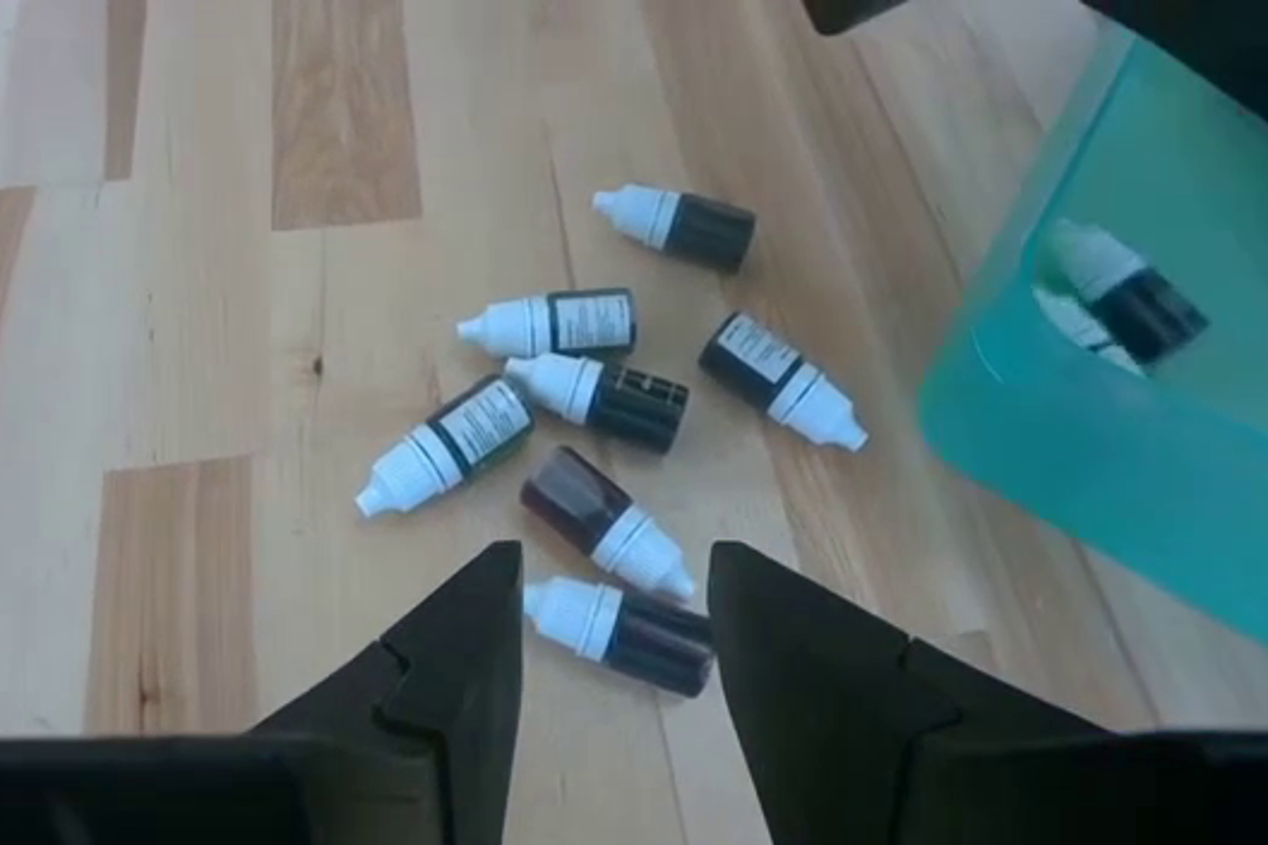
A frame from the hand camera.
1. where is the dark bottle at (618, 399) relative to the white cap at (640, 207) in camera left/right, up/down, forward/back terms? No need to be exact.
1 cm left, 6 cm down, 3 cm back.
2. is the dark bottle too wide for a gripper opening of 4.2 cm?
No.
